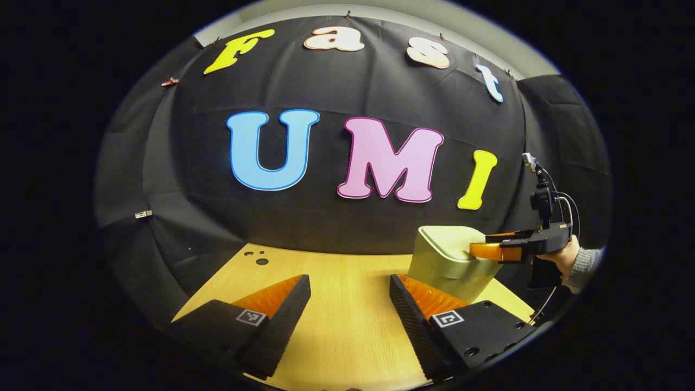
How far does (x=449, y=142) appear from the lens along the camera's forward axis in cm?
54.4

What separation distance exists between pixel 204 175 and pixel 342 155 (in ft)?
1.76

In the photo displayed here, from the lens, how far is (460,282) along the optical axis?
253 millimetres

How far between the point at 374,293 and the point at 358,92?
0.74 m

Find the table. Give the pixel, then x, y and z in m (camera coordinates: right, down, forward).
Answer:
[347, 304], at (0.004, 0.346, 0.427)

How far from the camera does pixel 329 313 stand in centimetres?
38.7

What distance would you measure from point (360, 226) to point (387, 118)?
443 millimetres

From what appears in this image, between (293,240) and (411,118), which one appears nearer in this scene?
(411,118)

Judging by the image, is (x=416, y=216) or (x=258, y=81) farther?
(x=416, y=216)

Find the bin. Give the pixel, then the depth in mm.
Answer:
[451, 260], 253 mm

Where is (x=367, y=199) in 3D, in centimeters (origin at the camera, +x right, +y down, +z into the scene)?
(7.4, -0.6, 59.4)

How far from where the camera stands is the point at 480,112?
0.50m

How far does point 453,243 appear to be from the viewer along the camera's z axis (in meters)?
0.31

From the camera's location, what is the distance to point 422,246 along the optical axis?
0.37m

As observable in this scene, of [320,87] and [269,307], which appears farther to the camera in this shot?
[320,87]

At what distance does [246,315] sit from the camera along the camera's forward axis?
6.2 centimetres

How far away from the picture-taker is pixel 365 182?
0.56 meters

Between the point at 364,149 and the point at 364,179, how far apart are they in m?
0.11

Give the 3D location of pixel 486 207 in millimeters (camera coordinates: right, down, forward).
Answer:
(669, 35, 631)
